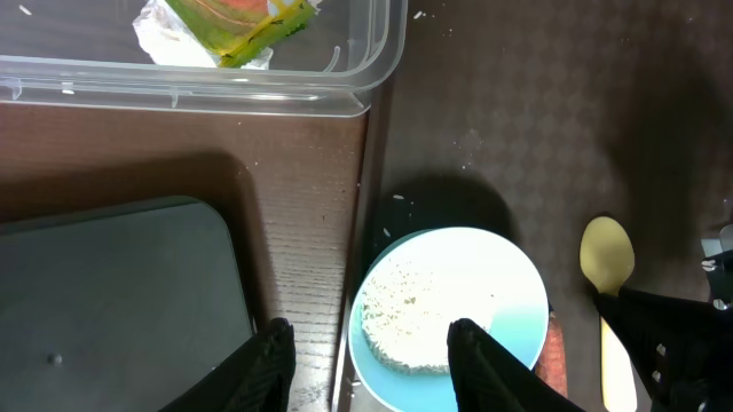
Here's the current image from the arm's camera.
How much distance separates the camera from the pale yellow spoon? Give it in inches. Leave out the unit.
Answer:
10.6
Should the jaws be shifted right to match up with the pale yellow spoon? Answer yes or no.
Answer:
Yes.
